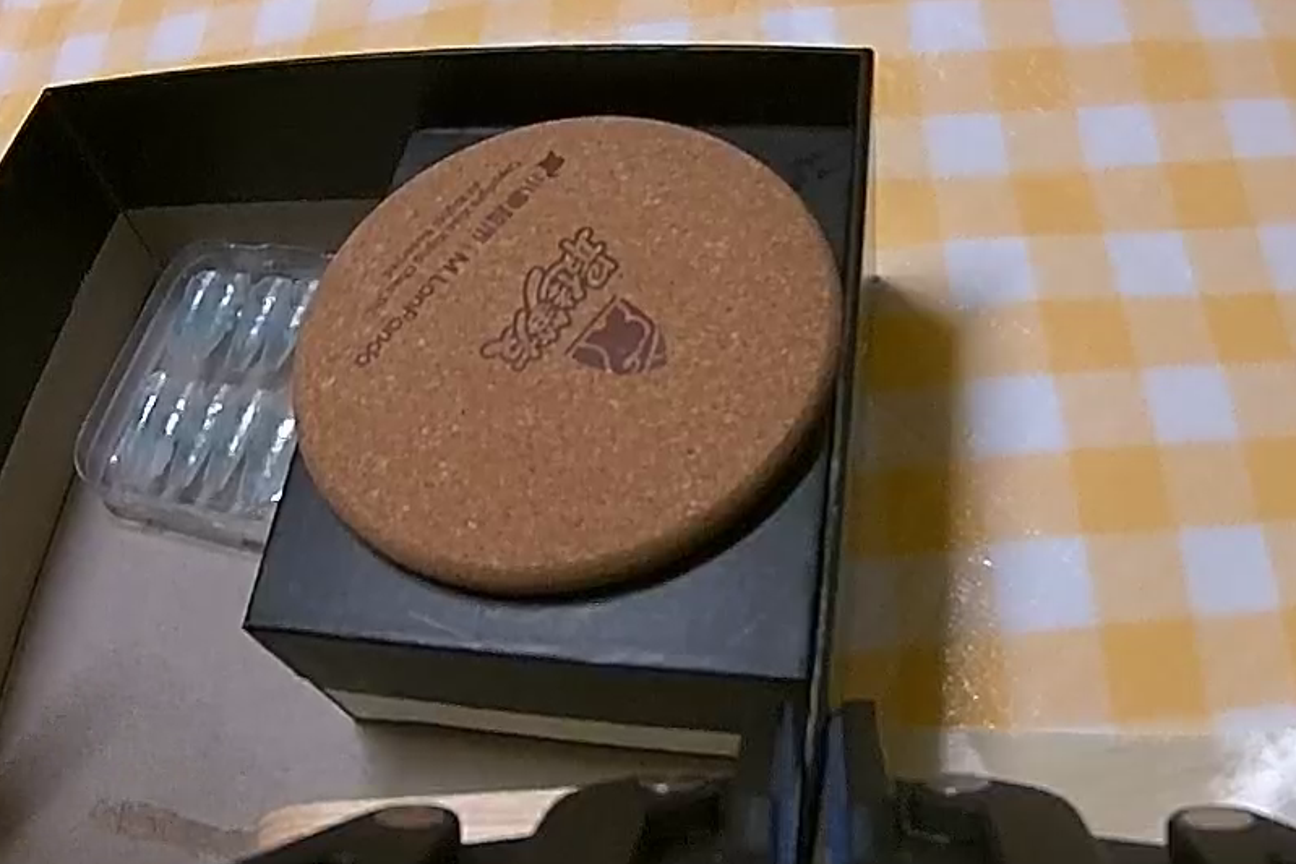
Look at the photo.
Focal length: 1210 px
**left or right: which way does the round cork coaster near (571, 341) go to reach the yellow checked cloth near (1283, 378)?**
right

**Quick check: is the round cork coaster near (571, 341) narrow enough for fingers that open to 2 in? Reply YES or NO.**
NO

